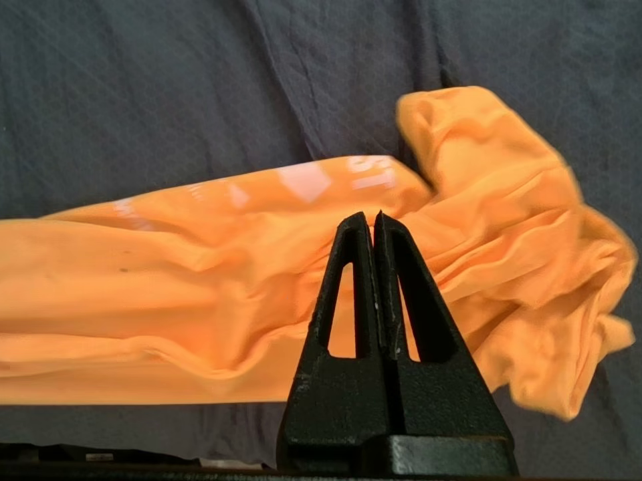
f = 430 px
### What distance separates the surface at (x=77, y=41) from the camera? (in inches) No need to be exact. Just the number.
12

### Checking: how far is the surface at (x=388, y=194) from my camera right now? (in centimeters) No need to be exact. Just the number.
25

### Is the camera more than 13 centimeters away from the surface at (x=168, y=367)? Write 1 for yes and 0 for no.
1

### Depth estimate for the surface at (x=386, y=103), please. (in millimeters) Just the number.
289

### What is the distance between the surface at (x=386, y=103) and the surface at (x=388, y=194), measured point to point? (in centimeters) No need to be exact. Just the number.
7

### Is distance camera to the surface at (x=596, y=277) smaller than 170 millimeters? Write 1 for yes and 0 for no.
0

